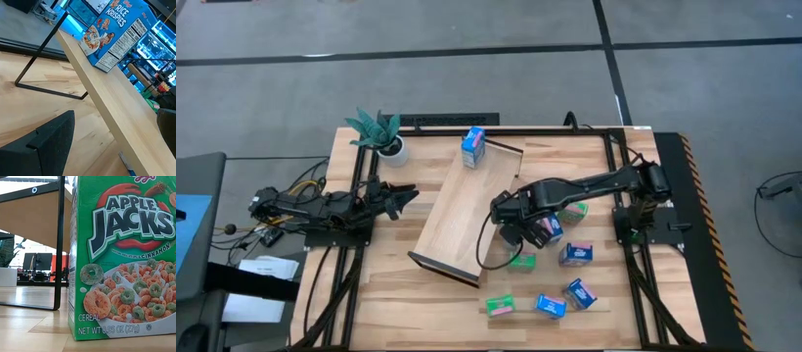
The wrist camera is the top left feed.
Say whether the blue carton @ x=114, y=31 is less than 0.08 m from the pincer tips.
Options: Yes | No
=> No
